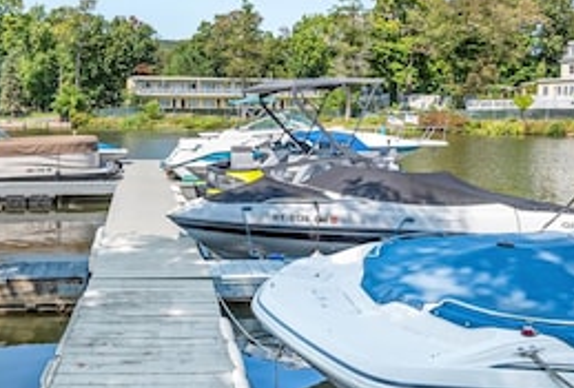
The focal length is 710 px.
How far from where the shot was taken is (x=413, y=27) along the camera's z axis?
198 ft

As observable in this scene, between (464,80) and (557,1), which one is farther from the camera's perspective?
(557,1)

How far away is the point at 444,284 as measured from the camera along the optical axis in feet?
19.5

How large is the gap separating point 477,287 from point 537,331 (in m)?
0.79

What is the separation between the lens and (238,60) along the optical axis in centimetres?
6496

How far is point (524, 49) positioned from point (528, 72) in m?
4.30

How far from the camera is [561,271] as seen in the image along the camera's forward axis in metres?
6.17

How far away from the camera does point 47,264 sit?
1021cm

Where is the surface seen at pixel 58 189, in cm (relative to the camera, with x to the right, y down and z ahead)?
(-619, -11, 1842)

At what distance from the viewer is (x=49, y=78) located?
5633 cm

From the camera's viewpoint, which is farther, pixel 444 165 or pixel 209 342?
pixel 444 165

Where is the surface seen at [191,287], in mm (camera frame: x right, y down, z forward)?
(-1185, 1119, 8606)

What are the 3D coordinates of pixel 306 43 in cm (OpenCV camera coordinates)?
(169, -1465, 6864)

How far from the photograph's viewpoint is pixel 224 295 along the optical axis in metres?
9.52

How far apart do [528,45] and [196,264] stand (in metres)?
69.4

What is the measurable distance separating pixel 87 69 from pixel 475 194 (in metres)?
51.4

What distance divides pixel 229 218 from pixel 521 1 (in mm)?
66320

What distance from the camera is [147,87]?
60619 millimetres

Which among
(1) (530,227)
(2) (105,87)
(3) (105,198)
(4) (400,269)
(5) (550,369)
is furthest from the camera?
(2) (105,87)

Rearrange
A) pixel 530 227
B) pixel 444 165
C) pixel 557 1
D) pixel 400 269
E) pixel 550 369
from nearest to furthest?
pixel 550 369, pixel 400 269, pixel 530 227, pixel 444 165, pixel 557 1

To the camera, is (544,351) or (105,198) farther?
(105,198)

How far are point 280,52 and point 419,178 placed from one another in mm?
58499

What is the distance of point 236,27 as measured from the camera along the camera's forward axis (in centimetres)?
6740
